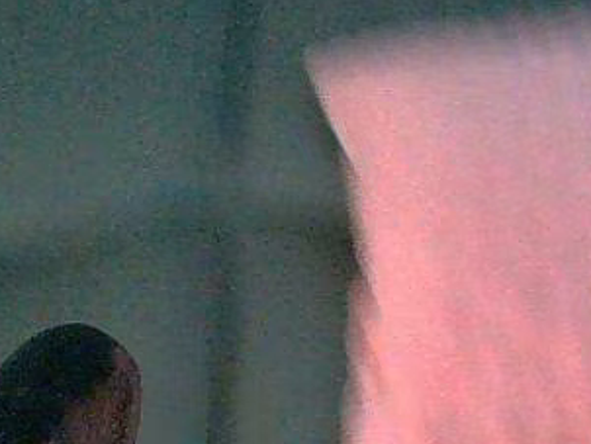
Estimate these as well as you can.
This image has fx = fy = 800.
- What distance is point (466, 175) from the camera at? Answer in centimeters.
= 34.0
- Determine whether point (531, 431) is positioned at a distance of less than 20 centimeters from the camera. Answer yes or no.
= no
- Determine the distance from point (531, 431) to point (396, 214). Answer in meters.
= 0.108
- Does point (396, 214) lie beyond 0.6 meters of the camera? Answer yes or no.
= no
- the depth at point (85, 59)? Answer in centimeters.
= 38.9
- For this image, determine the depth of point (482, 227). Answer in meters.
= 0.327
